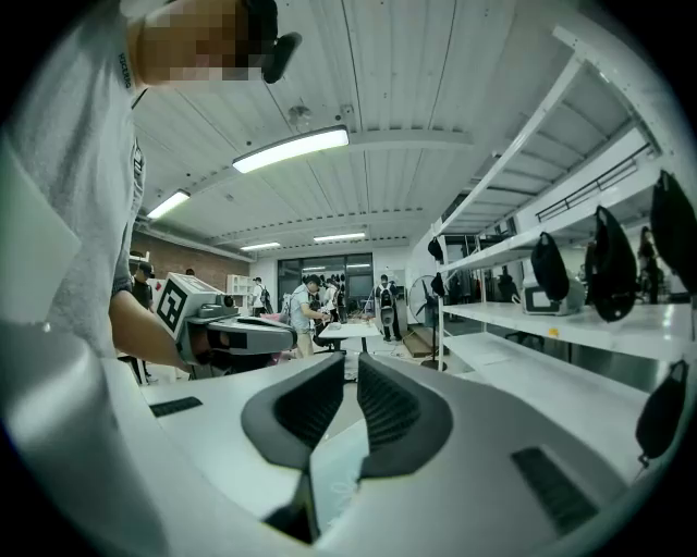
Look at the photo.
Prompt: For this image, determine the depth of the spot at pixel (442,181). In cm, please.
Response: 220.5 centimetres

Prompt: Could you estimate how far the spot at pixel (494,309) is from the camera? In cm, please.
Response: 102.9 centimetres

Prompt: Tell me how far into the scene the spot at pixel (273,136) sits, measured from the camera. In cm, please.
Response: 134.8 centimetres

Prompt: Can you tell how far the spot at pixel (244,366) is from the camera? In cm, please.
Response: 16.9 centimetres

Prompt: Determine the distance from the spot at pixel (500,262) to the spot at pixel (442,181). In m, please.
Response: 1.627 metres

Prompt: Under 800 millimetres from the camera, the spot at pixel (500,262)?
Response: No

